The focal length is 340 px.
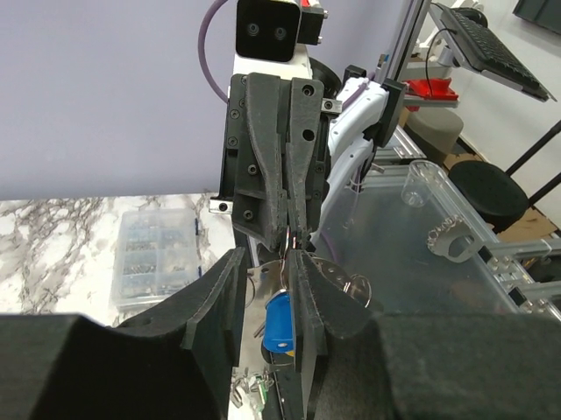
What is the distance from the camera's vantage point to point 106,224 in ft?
2.258

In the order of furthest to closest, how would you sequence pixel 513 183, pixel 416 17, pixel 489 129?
1. pixel 489 129
2. pixel 513 183
3. pixel 416 17

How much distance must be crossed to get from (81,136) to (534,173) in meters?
2.587

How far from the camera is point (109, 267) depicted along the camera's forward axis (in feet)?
2.026

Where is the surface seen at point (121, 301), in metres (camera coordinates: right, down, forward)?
(-0.261, 0.141, 0.551)

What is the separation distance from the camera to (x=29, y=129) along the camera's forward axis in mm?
638

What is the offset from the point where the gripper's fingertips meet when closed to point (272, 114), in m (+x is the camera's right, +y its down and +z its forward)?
(0.000, -0.080, 0.061)

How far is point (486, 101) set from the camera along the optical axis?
2.559 metres

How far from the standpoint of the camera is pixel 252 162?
0.224 meters

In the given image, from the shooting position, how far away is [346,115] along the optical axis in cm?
44.8

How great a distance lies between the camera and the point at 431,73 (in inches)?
30.61

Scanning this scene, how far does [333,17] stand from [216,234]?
0.471 m

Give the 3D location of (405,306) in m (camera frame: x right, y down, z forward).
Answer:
(0.231, 0.175, 0.648)

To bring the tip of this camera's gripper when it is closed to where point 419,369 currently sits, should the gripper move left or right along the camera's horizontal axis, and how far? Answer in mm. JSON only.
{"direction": "right", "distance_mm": 19}

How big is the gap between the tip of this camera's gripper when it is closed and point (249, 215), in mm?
81

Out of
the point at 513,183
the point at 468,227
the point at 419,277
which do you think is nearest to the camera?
the point at 419,277

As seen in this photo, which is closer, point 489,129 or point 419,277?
point 419,277

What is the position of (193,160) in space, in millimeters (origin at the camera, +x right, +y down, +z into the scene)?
(-201, -120, 764)

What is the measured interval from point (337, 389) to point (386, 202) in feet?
2.784

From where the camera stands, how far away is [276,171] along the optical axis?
18.5cm

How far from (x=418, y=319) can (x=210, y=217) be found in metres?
0.727

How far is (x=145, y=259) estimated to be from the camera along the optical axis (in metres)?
0.608

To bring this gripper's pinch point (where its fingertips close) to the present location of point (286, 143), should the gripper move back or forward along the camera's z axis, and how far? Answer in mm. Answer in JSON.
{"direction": "forward", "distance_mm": 56}

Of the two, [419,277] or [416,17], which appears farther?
[419,277]

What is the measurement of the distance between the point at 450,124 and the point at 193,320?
2561mm

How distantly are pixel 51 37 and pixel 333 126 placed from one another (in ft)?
1.581

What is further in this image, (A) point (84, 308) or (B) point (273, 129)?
(A) point (84, 308)
